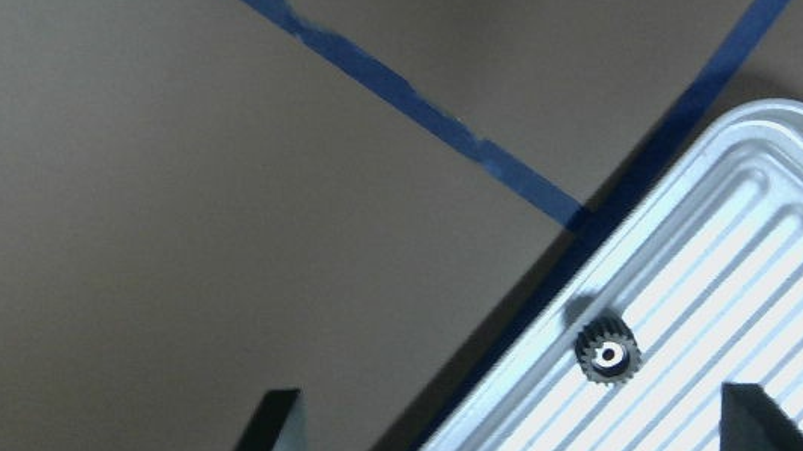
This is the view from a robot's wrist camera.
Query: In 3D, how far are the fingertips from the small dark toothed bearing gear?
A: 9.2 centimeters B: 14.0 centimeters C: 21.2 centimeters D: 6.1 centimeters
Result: A
